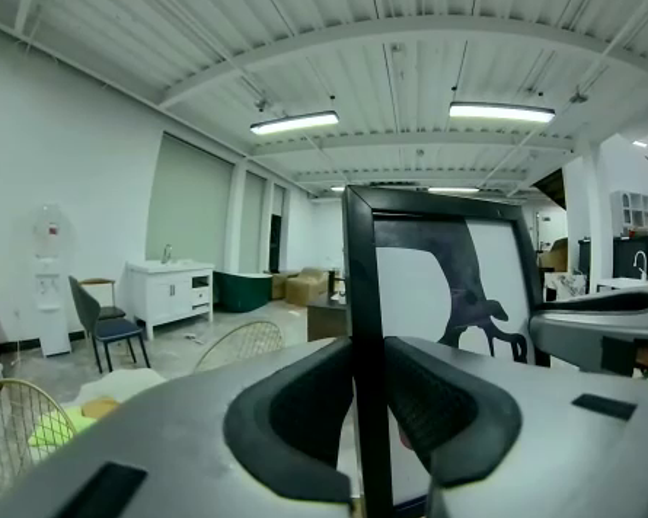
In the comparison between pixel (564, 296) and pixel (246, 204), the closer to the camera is pixel (564, 296).
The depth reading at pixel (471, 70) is 1.3 m.
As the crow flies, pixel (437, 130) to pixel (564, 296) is 2.9 m.
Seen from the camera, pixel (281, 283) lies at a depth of 4.2 m.
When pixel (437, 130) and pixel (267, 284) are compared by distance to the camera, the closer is pixel (437, 130).
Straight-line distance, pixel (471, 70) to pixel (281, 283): 4.2 m.
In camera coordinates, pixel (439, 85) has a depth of 1.6 m.
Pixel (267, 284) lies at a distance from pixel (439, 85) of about 3.8 m.
